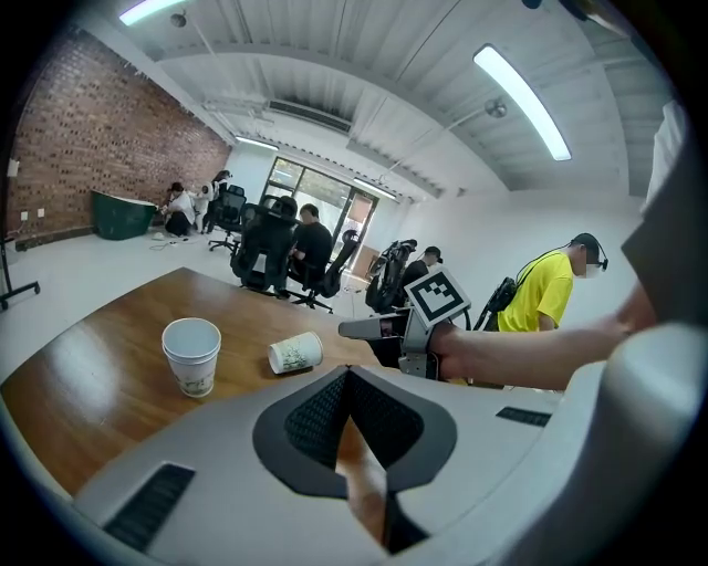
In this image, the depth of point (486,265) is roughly two hundred nineteen centimetres.
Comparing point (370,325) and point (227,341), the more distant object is point (227,341).
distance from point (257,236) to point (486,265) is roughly three hundred three centimetres
